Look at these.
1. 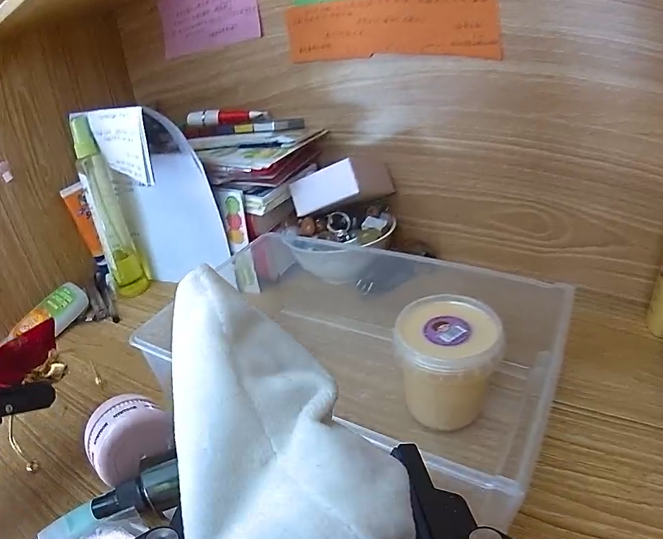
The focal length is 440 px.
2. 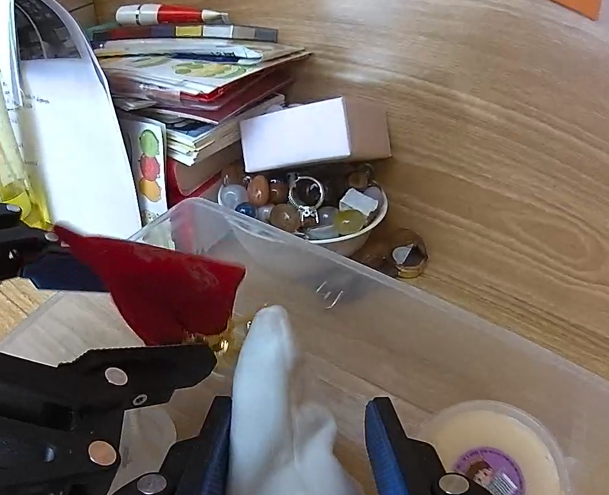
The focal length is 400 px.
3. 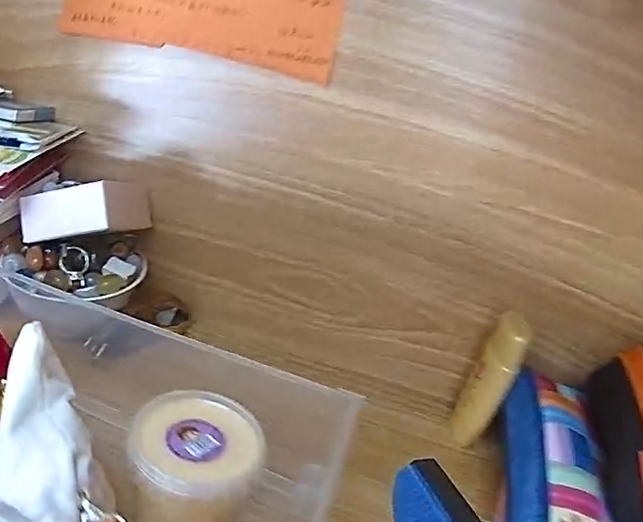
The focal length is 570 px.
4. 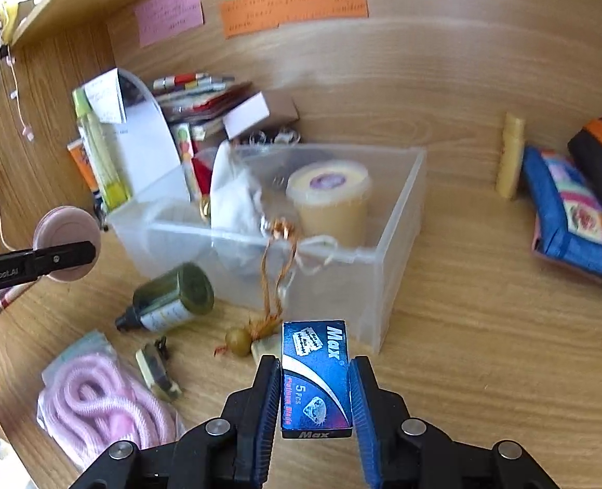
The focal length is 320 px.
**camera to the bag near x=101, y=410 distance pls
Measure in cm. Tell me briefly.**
Maybe 15.5 centimeters.

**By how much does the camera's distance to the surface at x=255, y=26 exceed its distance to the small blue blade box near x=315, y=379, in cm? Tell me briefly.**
Roughly 26.5 centimeters farther from the camera.

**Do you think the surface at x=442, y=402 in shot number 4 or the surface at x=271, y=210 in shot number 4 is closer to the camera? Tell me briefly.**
Closer: the surface at x=442, y=402 in shot number 4

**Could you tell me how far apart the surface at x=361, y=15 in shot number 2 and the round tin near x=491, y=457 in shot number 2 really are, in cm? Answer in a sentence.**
It's about 25.9 centimeters.

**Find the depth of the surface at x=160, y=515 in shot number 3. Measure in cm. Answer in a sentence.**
I'd estimate 24.1 centimeters.

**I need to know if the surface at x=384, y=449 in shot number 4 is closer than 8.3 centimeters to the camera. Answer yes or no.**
yes

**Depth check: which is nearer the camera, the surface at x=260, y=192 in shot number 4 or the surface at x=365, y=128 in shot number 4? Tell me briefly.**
Closer: the surface at x=260, y=192 in shot number 4

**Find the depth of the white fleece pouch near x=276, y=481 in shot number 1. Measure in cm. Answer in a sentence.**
It's roughly 7.2 centimeters from the lens.

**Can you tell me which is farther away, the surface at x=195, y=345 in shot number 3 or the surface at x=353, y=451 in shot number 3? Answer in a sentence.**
The more distant is the surface at x=353, y=451 in shot number 3.

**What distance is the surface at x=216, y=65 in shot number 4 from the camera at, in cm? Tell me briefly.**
Around 43.2 centimeters.

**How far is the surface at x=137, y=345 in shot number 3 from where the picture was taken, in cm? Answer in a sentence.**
It's 32.0 centimeters away.

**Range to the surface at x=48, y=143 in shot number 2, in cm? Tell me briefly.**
26.1 centimeters or so.

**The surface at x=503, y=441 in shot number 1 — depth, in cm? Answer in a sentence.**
I'd estimate 25.0 centimeters.

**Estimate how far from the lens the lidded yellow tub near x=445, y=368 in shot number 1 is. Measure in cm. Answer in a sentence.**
The camera is 22.6 centimeters from the lidded yellow tub near x=445, y=368 in shot number 1.

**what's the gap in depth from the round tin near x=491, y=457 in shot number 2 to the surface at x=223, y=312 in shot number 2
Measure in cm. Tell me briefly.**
4.1 centimeters.

